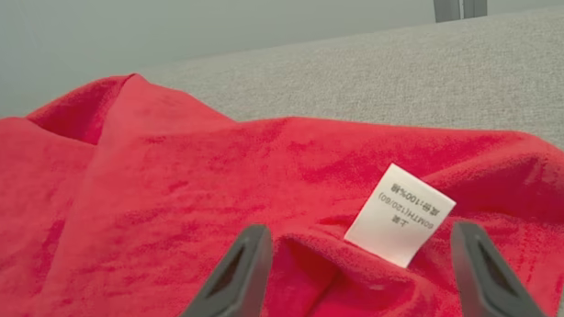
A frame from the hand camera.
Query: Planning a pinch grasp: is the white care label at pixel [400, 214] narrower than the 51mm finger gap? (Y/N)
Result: Y
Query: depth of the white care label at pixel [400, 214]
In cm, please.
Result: The depth is 15.7cm.
